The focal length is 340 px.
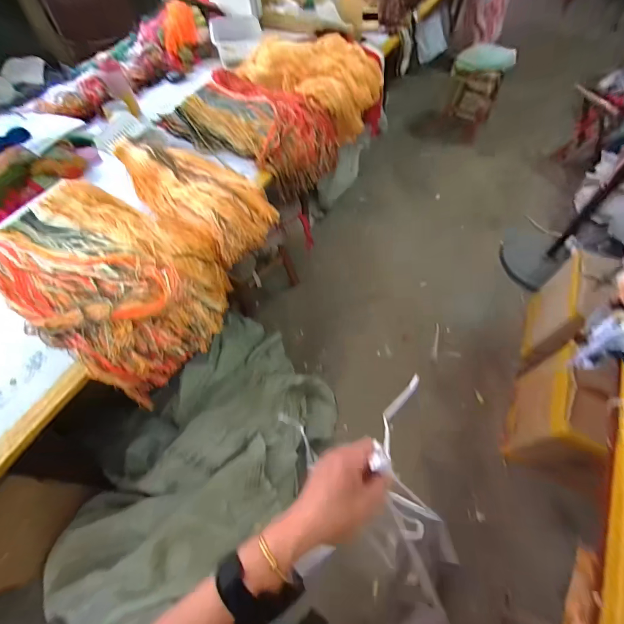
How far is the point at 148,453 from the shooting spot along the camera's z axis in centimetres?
108.0

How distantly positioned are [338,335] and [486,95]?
1991 mm

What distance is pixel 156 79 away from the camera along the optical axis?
1453 millimetres

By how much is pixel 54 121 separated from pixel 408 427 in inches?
64.12

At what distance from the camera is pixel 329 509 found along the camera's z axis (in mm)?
324

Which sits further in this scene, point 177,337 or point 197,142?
point 197,142

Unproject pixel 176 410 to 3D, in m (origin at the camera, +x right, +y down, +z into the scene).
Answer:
(-0.451, 0.327, 1.118)

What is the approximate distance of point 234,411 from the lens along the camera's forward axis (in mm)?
1090

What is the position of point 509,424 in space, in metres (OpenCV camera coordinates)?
(0.748, 0.427, 1.273)

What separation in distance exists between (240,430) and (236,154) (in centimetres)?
91.6

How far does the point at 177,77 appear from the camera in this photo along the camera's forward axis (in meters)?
1.496

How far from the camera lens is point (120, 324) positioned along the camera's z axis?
0.682 meters

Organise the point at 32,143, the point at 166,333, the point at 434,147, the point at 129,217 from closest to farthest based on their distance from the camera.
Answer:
the point at 166,333 < the point at 129,217 < the point at 32,143 < the point at 434,147

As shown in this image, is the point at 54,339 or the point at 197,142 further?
the point at 197,142

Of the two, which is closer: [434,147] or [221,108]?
[221,108]

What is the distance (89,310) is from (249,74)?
1172mm

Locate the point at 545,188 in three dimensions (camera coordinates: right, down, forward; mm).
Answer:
(1488, -790, 2148)

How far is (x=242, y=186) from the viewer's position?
96.5 centimetres

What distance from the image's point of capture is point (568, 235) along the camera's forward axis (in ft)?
5.427

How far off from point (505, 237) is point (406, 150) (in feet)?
3.615

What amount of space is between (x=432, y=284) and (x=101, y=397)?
137.3cm

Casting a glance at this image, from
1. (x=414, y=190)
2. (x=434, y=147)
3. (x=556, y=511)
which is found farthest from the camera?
(x=434, y=147)

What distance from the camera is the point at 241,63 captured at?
1383mm
